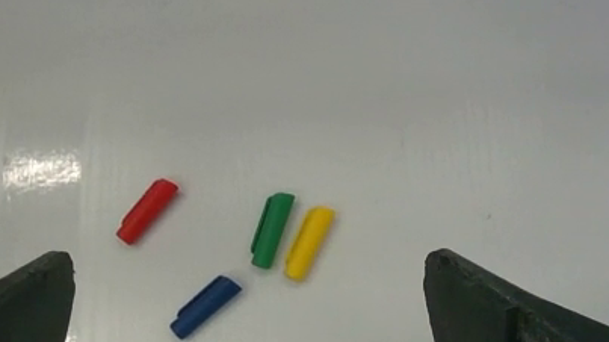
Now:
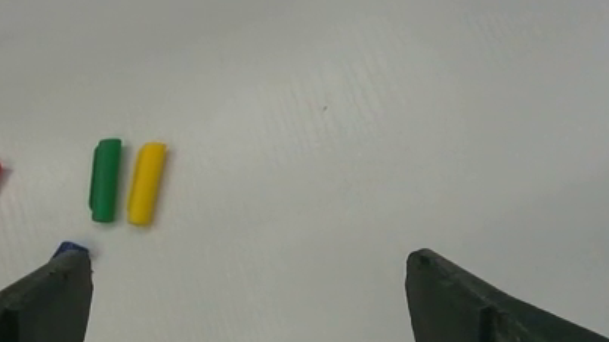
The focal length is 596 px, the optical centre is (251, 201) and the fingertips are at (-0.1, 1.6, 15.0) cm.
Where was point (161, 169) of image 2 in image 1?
[326, 233]
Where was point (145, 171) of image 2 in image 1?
[311, 231]
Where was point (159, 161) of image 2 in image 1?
[325, 225]
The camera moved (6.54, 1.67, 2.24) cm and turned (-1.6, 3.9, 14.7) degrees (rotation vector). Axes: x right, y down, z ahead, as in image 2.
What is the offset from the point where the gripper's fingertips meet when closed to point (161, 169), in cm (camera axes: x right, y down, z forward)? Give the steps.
In image 1: (326, 233)
Lens distortion: small
Corrected for the turn = (326, 233) rotated by (1.6, -3.9, -14.7) degrees = (289, 202)
Disparity in x = 289 - 161 = 128 px
Pixels from centre = 289 - 251 = 38 px
Depth = (focal length · move right - pixels from centre · move ahead) / disparity = (596 · 6.54 - 38 · 2.24) / 128 = (3897.84 - 85.12) / 128 = 3812.72 / 128 = 29.8 cm
Right of the camera = (x - centre x) · depth / focal length = (161 - 251) · 29.8 / 596 = -4.5 cm
Down from the camera = (y - centre y) · depth / focal length = (169 - 201) · 29.8 / 596 = -1.6 cm
Offset = (right, down, depth) - fingertips = (-4.5, -1.6, 29.8) - (-0.1, 1.6, 15.0) = (-4.4, -3.2, 14.8) cm
Is that point where the fingertips would close? no
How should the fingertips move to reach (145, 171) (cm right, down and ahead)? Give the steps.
In image 1: (311, 231)
Lens distortion: small
Corrected for the turn = (311, 231) rotated by (1.6, -3.9, -14.7) degrees = (274, 203)
Disparity in x = 274 - 145 = 129 px
Pixels from centre = 274 - 251 = 23 px
Depth = (focal length · move right - pixels from centre · move ahead) / disparity = (596 · 6.54 - 23 · 2.24) / 129 = (3897.84 - 51.52) / 129 = 3846.32 / 129 = 29.8 cm
Right of the camera = (x - centre x) · depth / focal length = (145 - 251) · 29.8 / 596 = -5.3 cm
Down from the camera = (y - centre y) · depth / focal length = (171 - 201) · 29.8 / 596 = -1.5 cm
Offset = (right, down, depth) - fingertips = (-5.3, -1.5, 29.8) - (-0.1, 1.6, 15.0) = (-5.2, -3.1, 14.8) cm
Is that point where the fingertips would close? no
